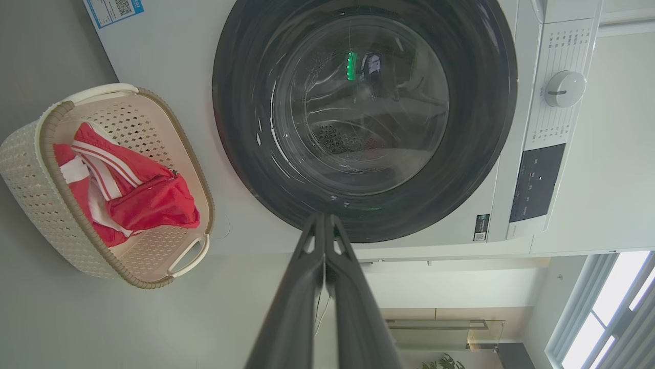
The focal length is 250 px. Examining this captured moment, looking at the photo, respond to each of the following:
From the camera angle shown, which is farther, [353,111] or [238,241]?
[238,241]

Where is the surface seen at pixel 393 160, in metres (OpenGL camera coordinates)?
(0.120, 0.070, -0.461)

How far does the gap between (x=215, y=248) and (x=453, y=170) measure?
21.22 inches

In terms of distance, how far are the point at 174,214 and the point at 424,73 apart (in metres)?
0.454

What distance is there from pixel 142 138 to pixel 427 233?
0.559m

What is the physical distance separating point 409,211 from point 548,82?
284 mm

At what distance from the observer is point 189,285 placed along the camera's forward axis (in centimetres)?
60.7

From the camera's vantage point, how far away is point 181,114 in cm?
44.2

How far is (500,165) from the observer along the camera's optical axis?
0.423 metres

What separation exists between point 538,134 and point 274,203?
46.1 centimetres

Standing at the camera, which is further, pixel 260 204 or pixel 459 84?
pixel 260 204

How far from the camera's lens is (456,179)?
0.410 metres

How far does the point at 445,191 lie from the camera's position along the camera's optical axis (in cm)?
42.4

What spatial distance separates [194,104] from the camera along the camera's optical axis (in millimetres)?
432

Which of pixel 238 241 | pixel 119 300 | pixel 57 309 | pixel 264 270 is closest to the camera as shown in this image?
pixel 57 309

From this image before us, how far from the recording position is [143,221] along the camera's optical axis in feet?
1.213

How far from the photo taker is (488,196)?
0.453m

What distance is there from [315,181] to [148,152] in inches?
11.99

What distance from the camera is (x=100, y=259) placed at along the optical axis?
28.8 centimetres

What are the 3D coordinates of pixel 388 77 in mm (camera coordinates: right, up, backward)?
(99, 201, -411)

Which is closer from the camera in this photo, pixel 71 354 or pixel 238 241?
pixel 71 354

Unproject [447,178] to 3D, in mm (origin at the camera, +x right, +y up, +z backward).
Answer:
(199, 32, -416)

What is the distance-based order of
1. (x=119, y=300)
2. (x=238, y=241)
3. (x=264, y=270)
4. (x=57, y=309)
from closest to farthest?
(x=57, y=309), (x=119, y=300), (x=238, y=241), (x=264, y=270)
